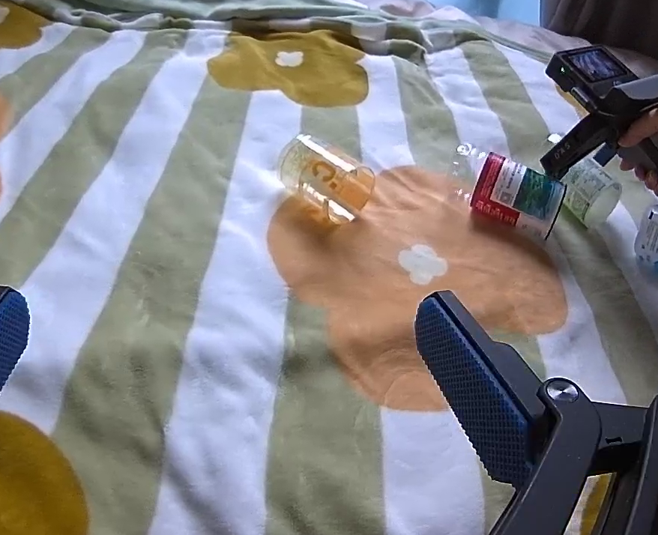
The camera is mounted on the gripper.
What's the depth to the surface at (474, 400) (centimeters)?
9.8 cm

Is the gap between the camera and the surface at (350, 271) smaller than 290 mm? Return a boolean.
false

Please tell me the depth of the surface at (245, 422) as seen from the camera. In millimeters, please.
283 mm

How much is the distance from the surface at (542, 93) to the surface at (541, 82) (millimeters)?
35 mm

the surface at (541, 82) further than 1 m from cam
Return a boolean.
false

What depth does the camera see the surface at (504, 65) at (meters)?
0.676 m

